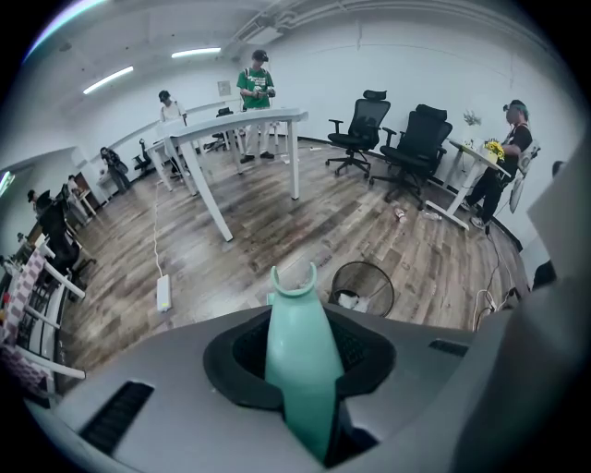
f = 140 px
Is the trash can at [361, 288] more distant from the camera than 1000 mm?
no
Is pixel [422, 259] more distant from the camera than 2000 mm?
no
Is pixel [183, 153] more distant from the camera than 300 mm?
yes
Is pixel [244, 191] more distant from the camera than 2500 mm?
no
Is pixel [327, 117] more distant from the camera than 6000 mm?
no
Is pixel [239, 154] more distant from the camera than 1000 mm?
yes
